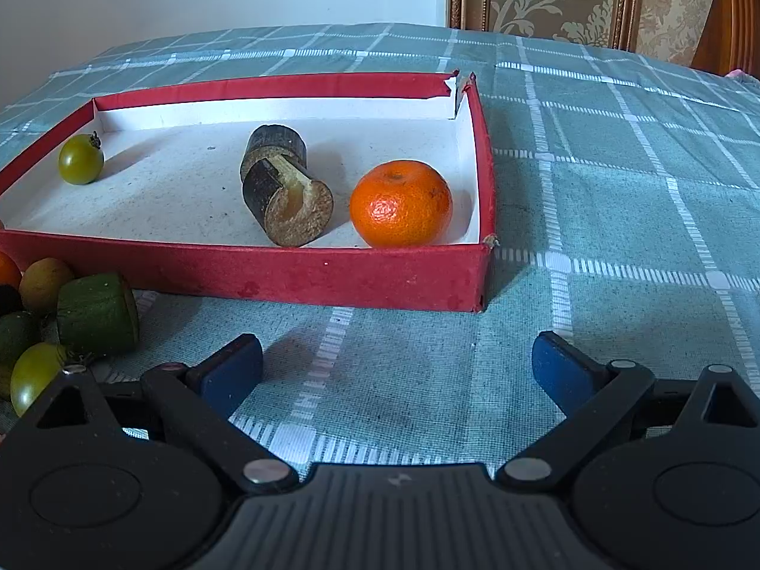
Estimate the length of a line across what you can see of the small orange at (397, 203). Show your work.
True span ≈ 4.4 cm
Endpoints: (350, 203), (452, 203)
Apparent span = 452 - 350 = 102 px
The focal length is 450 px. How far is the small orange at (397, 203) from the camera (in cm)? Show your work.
Depth = focal length · true span / apparent span = 450 · 4.4 / 102 = 19.4 cm
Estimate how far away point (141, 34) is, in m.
0.796
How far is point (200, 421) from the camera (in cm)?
6.7
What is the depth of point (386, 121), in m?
0.308
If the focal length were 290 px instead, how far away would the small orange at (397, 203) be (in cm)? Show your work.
Depth = focal length · true span / apparent span = 290 · 4.4 / 102 = 12.5 cm
